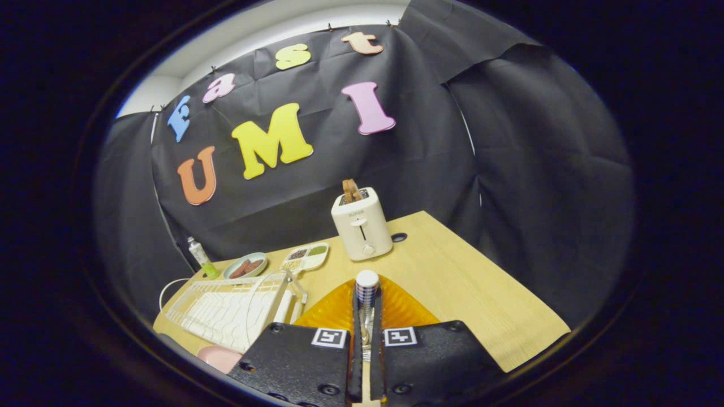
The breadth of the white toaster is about 11.9 cm.
